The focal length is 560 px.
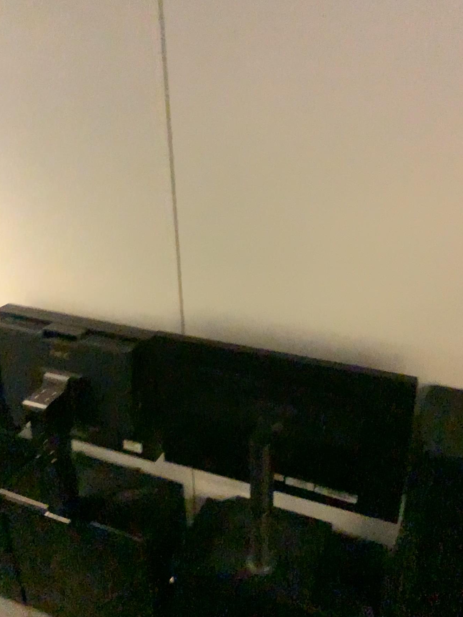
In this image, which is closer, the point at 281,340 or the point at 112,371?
the point at 281,340

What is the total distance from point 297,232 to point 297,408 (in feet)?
1.16

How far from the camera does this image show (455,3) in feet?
2.76

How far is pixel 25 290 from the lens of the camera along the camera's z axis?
4.86ft

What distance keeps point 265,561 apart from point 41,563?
797mm

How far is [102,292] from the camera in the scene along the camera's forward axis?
4.50ft

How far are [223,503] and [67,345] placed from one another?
571 millimetres

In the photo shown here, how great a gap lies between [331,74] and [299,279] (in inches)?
15.4

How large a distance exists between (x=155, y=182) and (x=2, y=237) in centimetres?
52

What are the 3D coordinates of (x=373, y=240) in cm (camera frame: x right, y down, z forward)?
(26, -13, 104)

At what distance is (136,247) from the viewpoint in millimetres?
1266

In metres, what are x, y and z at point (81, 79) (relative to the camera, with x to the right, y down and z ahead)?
(-0.31, -0.47, 1.14)

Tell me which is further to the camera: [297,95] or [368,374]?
[368,374]

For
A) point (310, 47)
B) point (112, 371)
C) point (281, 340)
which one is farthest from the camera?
point (112, 371)

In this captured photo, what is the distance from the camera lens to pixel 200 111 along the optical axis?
1061mm

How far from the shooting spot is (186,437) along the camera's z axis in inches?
52.0

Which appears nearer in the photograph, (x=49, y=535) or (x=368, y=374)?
(x=368, y=374)

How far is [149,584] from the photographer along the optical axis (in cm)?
147

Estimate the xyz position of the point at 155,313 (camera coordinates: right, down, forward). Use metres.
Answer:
(-0.18, 0.01, 1.32)

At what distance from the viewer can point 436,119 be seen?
2.99ft

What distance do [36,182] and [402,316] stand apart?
2.89ft

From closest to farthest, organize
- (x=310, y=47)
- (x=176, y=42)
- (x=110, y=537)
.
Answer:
(x=310, y=47), (x=176, y=42), (x=110, y=537)

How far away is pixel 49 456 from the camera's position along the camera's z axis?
1.61 metres
